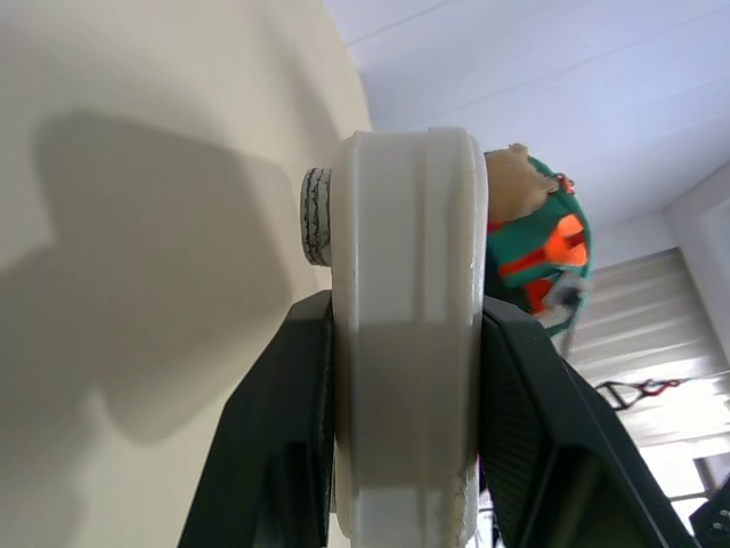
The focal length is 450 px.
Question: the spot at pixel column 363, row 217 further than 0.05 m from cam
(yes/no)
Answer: Yes.

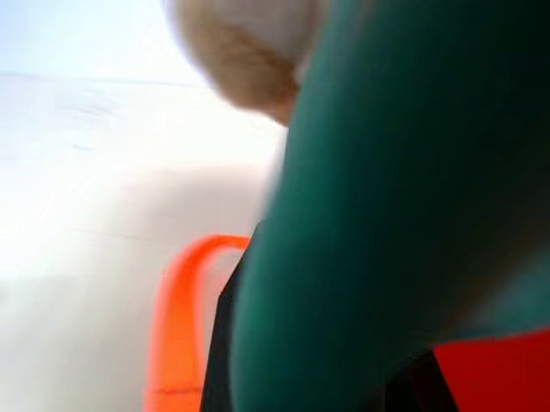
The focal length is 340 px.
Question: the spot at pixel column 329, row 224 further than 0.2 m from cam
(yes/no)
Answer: No.

